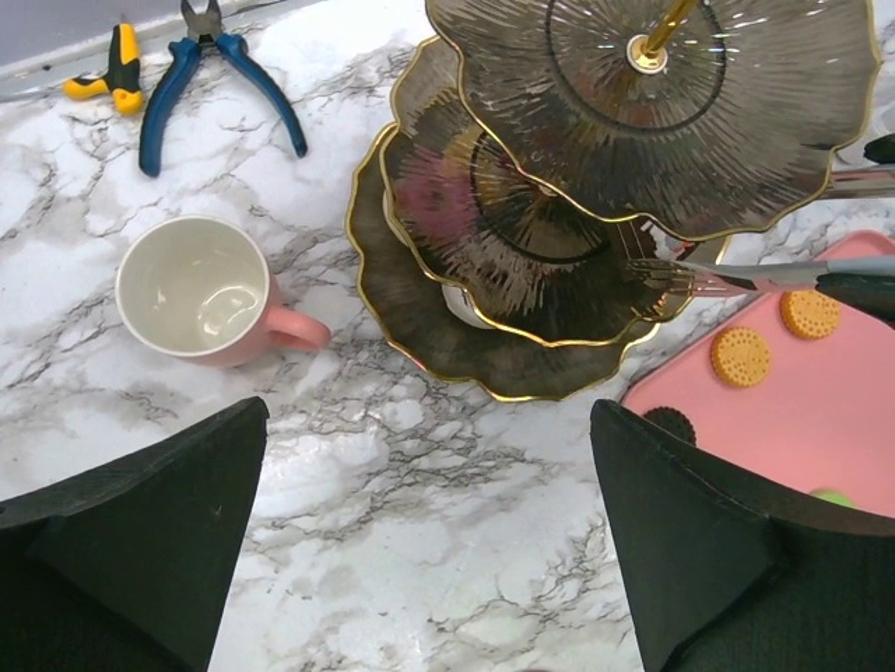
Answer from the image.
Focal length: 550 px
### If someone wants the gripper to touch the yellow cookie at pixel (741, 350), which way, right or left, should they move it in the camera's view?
Right

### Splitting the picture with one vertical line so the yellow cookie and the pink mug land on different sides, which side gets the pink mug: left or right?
Left

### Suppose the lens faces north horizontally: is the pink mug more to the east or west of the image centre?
West

